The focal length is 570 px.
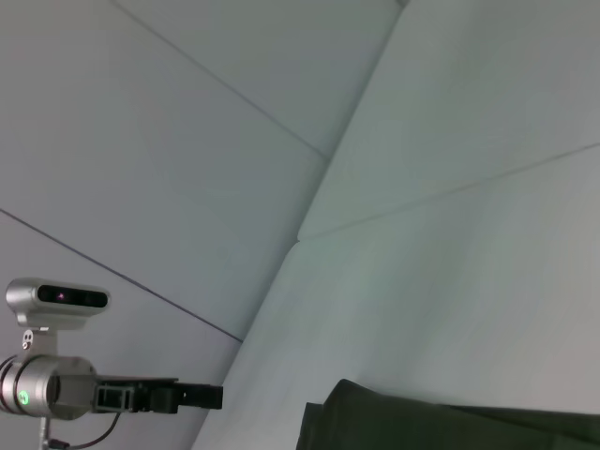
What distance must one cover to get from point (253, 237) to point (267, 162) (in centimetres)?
14.7

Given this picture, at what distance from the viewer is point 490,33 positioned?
0.798 metres

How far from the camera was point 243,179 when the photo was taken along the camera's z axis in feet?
3.418

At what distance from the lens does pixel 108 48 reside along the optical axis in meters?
0.973

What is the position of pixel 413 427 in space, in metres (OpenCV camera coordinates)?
(0.090, 0.167, 0.479)

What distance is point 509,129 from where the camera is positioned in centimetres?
62.0

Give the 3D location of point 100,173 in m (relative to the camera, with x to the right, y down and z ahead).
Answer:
(-0.335, -0.088, 0.935)

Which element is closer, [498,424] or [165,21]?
[498,424]

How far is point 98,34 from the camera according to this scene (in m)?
0.969

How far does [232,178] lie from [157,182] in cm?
13.6

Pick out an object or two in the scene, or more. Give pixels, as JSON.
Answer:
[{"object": "stand", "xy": [38, 342]}]

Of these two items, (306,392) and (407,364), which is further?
(306,392)

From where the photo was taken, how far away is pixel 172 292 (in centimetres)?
95.9

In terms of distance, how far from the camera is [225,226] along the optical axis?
1.013m

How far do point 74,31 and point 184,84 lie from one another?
0.634 ft

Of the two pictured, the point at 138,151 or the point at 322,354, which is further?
the point at 138,151

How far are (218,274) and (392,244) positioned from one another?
1.287 ft

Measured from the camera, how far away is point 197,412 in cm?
94.5
